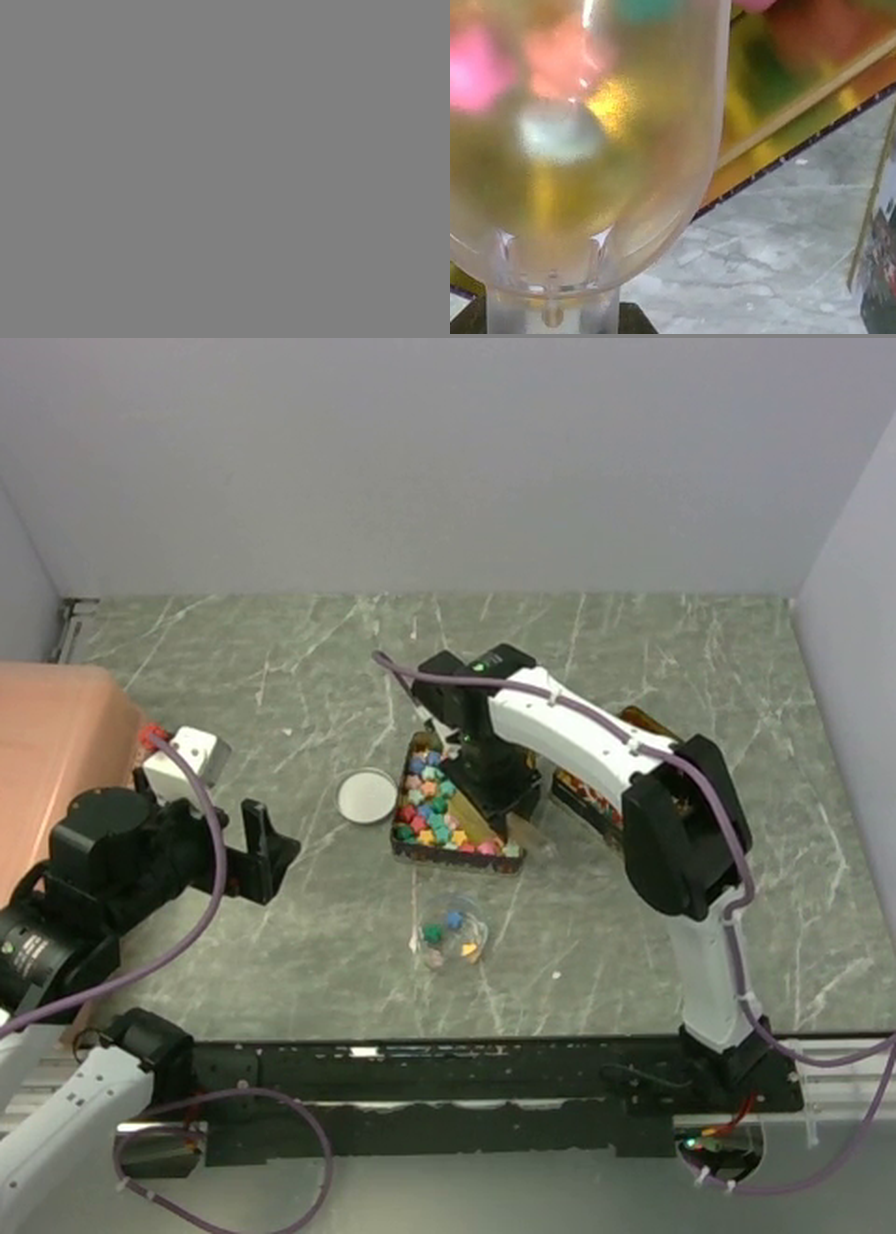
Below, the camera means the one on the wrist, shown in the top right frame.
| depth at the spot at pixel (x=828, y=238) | 0.267 meters |
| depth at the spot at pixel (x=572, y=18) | 0.107 meters |
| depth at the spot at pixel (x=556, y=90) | 0.109 meters |
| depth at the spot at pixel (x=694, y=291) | 0.279 meters |
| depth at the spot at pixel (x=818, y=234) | 0.264 meters |
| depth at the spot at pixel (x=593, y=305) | 0.119 meters |
